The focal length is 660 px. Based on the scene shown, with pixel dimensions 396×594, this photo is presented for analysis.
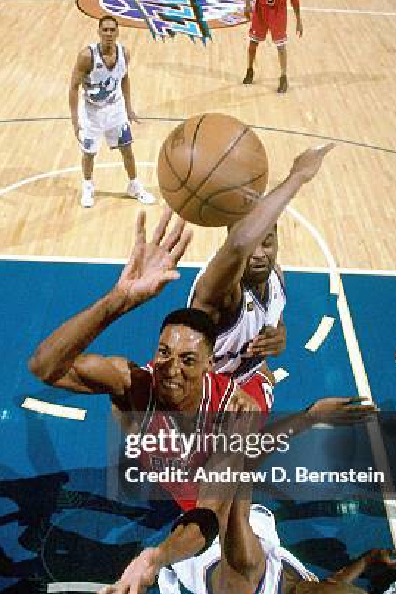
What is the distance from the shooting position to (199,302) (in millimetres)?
3156

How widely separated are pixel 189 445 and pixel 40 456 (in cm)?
158

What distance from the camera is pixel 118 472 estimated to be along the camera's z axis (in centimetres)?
417

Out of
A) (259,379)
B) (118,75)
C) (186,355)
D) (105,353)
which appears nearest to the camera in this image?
(186,355)

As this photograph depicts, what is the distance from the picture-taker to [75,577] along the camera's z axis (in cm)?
363

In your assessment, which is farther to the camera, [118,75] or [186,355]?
[118,75]

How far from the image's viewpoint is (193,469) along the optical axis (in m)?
3.18

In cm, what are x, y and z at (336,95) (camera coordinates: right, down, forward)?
(200, -292, 962)

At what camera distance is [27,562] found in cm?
368

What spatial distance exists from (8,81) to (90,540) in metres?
7.49

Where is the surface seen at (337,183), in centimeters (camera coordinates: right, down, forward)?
(160, -130, 761)

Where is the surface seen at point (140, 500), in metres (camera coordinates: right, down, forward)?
(-0.36, 1.26, 4.05)

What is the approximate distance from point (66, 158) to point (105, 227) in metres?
1.62

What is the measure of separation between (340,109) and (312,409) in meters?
6.44

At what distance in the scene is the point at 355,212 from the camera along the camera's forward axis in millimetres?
7090

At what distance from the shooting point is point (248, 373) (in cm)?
393

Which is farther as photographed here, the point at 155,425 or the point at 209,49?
the point at 209,49

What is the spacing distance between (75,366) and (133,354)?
2.33 metres

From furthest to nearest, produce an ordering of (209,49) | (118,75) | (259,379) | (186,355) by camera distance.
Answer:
(209,49)
(118,75)
(259,379)
(186,355)

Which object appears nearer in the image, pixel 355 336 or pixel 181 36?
pixel 355 336

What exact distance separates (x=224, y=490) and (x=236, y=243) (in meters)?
1.04

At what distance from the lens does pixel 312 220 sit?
690 centimetres

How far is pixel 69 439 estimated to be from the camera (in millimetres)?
4396
